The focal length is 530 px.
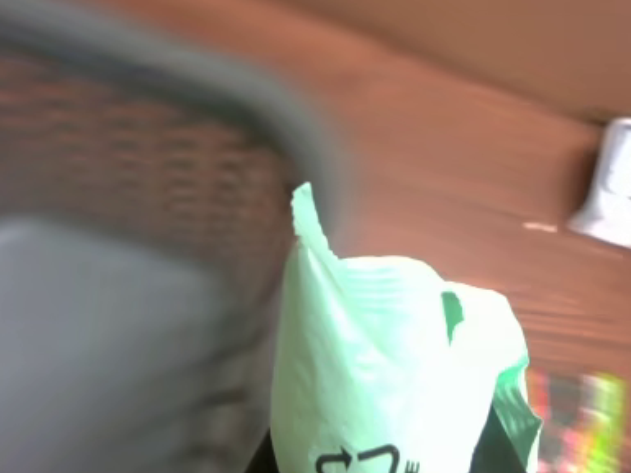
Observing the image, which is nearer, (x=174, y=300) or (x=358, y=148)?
(x=174, y=300)

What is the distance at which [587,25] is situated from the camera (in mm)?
537

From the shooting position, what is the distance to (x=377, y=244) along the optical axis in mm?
550

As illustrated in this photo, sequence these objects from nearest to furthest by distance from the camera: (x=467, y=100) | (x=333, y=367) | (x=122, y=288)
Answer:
(x=333, y=367) < (x=122, y=288) < (x=467, y=100)

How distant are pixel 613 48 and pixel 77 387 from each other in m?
0.619

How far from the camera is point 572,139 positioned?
0.642m

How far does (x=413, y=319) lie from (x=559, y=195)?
609 mm

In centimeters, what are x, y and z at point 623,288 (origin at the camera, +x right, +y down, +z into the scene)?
(36.1, 6.1, 58.4)

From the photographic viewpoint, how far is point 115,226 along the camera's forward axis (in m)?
0.475

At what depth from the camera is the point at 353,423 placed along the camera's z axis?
0.063 m

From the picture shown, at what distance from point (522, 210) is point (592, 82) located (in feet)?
0.589

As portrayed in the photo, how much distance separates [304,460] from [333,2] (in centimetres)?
63.7

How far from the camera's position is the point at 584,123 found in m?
0.654

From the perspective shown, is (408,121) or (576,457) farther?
(408,121)

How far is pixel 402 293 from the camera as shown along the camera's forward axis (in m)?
0.076

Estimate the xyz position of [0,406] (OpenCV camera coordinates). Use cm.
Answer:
(-23.4, 12.8, 42.5)

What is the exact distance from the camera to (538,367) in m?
0.535
